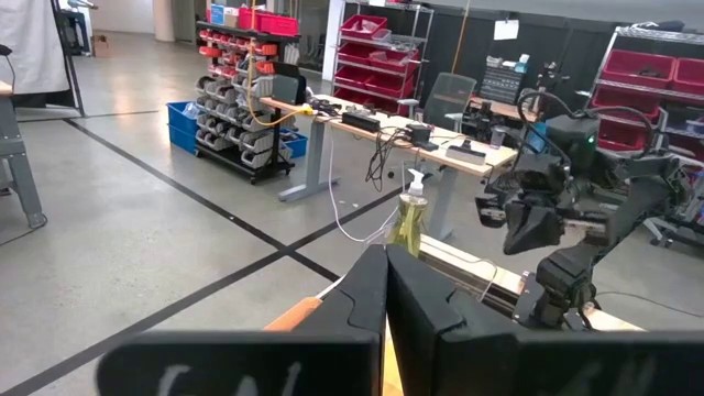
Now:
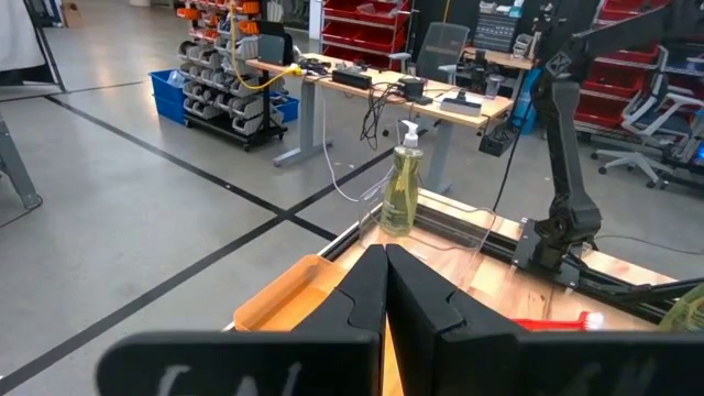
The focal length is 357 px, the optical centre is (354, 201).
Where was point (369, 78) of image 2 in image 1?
[377, 122]
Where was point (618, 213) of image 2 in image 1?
[622, 269]
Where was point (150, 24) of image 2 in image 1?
[172, 58]
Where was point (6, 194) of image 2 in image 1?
[12, 212]
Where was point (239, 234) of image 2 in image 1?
[238, 267]
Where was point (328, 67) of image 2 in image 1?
[338, 109]
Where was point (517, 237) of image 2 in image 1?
[519, 290]
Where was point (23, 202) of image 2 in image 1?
[28, 221]
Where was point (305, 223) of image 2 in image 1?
[305, 260]
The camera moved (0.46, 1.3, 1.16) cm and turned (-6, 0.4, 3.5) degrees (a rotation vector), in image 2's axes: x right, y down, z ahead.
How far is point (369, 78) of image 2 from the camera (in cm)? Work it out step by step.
In image 1: (377, 122)
Lens distortion: small
Corrected for the turn = (377, 122) rotated by (6, -0.4, -3.5) degrees = (369, 81)
Shift in y = 81 - 78 = 3 px, too small to triangulate
Depth ~ 220.1 cm
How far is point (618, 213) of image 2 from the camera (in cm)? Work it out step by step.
In image 1: (622, 269)
Lens distortion: small
Corrected for the turn = (622, 269) rotated by (6, -0.4, -3.5) degrees = (617, 215)
Shift in y = 215 - 213 = 2 px, too small to triangulate
Depth ~ 279.0 cm
